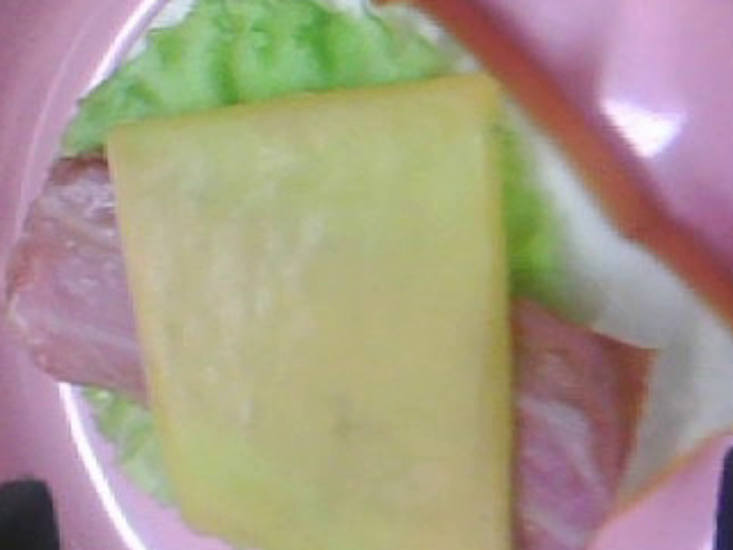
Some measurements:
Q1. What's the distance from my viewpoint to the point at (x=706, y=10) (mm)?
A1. 187mm

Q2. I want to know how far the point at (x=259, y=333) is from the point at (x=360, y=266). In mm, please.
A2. 26mm

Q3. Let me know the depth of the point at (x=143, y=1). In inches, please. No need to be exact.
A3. 9in

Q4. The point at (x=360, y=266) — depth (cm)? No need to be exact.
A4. 20cm

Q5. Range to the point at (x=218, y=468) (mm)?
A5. 229mm

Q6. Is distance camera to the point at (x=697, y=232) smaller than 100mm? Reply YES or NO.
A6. NO

